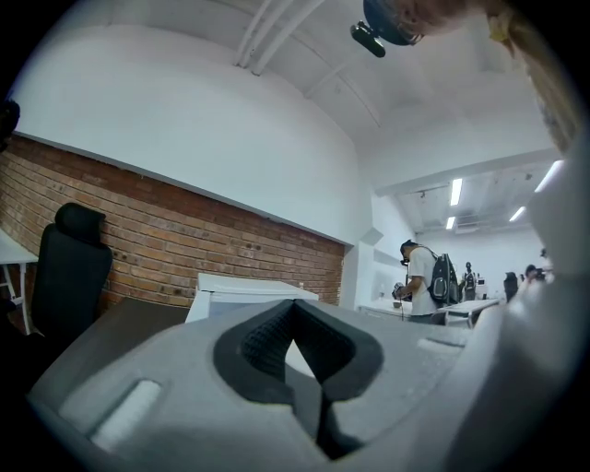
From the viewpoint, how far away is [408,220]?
3.935 meters

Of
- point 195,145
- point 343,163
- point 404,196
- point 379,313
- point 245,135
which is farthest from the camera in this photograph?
point 404,196

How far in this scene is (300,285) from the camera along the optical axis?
1.128 metres

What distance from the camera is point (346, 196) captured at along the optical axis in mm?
1511

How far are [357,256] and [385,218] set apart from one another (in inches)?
53.72

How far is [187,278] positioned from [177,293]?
0.109 m

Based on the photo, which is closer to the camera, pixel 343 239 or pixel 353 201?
pixel 343 239

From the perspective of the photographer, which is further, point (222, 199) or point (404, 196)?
point (404, 196)

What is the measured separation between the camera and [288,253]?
3.703ft

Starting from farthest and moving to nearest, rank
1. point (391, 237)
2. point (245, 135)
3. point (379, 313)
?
point (391, 237) → point (379, 313) → point (245, 135)

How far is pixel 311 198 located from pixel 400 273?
11.484ft

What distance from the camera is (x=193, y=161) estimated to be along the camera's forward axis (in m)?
0.637

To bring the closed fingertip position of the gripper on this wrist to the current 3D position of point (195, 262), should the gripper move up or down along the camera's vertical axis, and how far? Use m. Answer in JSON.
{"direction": "down", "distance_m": 0.114}

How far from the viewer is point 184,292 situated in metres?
0.657

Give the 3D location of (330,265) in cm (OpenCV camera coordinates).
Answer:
(38.3, 34.0, 143.8)

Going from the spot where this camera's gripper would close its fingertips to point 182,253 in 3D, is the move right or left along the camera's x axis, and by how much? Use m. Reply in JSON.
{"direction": "left", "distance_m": 0.659}

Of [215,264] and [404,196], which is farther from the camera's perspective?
[404,196]

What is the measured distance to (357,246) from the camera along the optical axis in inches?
59.14

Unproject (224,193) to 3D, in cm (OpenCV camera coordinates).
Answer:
(-40.7, -23.9, 74.3)

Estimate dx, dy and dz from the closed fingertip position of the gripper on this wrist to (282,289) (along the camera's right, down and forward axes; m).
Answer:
(-0.059, 0.183, 0.465)

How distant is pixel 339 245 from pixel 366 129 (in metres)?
1.808

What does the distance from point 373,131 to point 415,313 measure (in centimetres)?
240.9

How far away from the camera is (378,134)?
63.91 inches

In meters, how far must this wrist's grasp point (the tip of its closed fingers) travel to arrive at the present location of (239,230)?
0.883

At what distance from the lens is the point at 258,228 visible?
3.261 feet

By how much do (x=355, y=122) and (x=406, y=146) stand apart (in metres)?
0.792

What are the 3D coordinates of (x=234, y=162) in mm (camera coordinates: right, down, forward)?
(-380, -455, 790)
